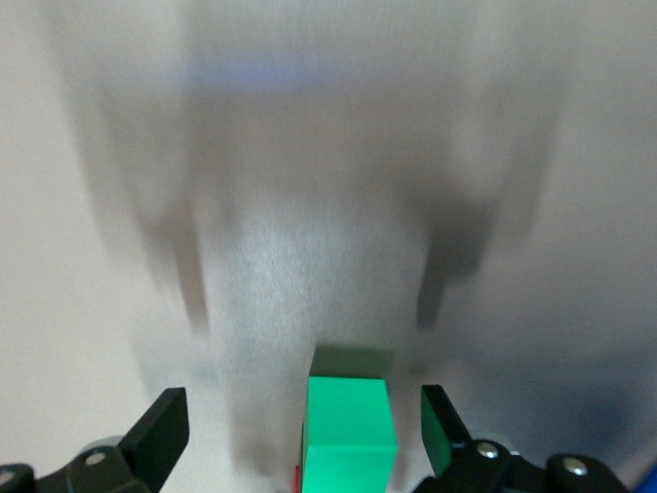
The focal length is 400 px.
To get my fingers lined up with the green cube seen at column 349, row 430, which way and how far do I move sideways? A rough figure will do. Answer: right 18 mm
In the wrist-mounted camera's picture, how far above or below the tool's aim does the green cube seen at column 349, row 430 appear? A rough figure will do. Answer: down 9 mm
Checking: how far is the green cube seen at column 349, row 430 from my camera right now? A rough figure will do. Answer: 153 mm
